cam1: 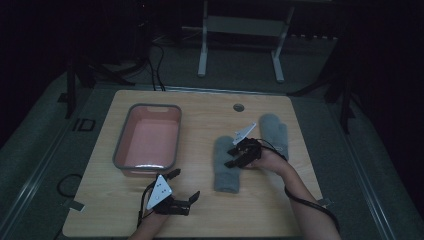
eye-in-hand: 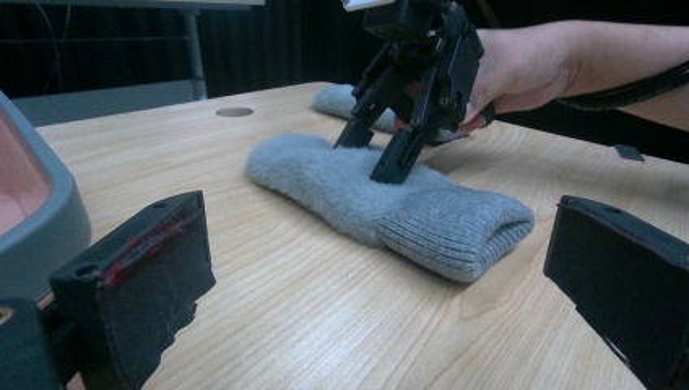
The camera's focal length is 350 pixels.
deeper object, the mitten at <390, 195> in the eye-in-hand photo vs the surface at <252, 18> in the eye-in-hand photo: the surface at <252, 18> in the eye-in-hand photo
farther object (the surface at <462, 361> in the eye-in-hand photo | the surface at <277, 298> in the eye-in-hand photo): the surface at <277, 298> in the eye-in-hand photo
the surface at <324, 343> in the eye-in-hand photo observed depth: 6.2 in
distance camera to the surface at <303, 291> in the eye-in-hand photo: 7.3 in
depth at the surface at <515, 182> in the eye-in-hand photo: 12.5 in
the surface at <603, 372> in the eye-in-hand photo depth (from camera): 5.9 in
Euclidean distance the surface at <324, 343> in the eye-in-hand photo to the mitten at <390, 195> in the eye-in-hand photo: 4.1 in
